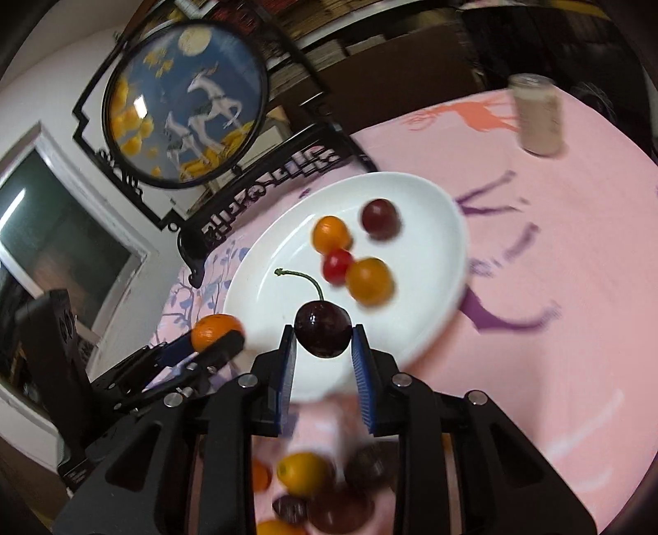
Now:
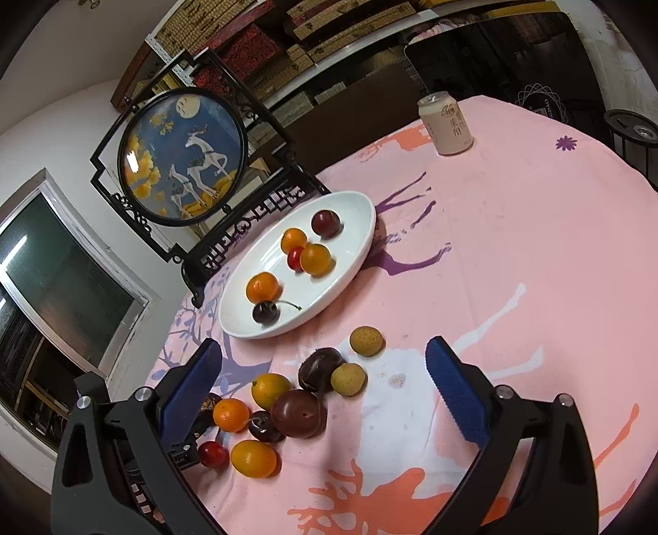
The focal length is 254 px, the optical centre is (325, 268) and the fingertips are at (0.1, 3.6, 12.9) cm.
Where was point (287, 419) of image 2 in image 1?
[333, 526]
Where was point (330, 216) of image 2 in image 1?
[387, 209]
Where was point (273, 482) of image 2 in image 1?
out of view
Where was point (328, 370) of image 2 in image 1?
[392, 474]
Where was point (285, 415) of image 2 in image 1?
[331, 522]
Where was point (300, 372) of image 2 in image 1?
[349, 464]
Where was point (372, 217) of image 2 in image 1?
[461, 233]
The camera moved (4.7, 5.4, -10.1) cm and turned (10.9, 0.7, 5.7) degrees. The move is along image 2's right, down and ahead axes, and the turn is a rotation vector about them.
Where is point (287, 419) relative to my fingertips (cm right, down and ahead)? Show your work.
Same point in image 1: (333, 526)
Lens distortion: too large to triangulate
Estimated depth ≈ 15.8 cm
Right of the camera ≈ -2.8 cm
Down from the camera ≈ 10.9 cm
From the fingertips = (right, down, depth) − fingertips = (-2.8, 10.9, 15.8) − (0.1, 3.6, 12.9) = (-2.9, 7.3, 2.9) cm
Between the fingers? no
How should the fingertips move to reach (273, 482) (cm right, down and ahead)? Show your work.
Same point in image 1: out of view, so can't triangulate
Estimated depth ≈ 14.9 cm
Right of the camera ≈ -4.3 cm
Down from the camera ≈ 17.5 cm
From the fingertips = (right, down, depth) − fingertips = (-4.3, 17.5, 14.9) − (0.1, 3.6, 12.9) = (-4.4, 13.9, 2.0) cm
Between the fingers? no
